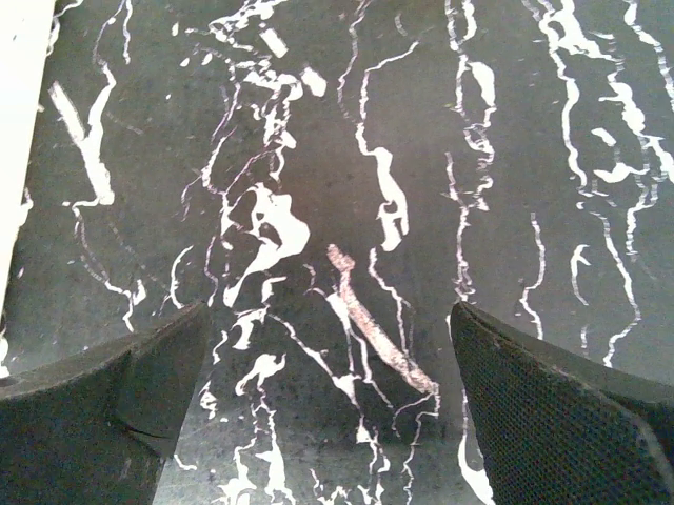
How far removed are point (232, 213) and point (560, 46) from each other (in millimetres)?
193

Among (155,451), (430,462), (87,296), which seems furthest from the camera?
(87,296)

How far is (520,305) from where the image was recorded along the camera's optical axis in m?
0.177

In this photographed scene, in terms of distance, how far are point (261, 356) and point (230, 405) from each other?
2.3cm

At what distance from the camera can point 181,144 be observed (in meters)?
0.203

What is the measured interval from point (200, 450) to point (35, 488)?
10.2cm

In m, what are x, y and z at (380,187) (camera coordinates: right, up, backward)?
(0.020, 0.033, -0.194)

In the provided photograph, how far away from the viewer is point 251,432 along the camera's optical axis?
6.42 inches

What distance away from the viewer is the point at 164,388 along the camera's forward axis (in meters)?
0.110

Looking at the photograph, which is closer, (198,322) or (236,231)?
(198,322)

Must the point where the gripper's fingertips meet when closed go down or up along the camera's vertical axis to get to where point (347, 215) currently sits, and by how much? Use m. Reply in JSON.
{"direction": "up", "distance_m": 0.039}

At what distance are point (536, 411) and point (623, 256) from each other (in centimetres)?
13.2

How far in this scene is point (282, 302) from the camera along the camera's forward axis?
0.586 ft

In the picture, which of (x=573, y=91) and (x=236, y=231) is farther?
(x=573, y=91)

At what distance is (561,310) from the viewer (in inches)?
6.92

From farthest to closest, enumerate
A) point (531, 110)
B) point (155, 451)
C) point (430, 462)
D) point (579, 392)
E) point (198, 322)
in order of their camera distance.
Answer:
point (531, 110)
point (430, 462)
point (198, 322)
point (155, 451)
point (579, 392)

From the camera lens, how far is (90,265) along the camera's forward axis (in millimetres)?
185

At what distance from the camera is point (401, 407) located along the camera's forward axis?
0.165 metres

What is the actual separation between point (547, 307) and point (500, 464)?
0.090m

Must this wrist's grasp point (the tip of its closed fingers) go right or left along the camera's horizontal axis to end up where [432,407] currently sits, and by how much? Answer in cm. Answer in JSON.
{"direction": "right", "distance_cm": 4.0}

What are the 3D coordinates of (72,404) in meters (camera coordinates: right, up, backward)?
(-0.047, -0.026, -0.072)

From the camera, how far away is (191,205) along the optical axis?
0.193m

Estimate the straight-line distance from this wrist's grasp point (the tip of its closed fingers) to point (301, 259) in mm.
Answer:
42

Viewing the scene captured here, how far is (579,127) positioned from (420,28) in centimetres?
9.8

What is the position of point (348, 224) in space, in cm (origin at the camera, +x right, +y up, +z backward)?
(0.5, 1.5, -18.9)

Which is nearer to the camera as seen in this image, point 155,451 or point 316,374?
point 155,451

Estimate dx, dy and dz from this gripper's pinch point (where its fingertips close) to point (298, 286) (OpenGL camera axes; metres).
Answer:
(-0.015, 0.007, -0.031)
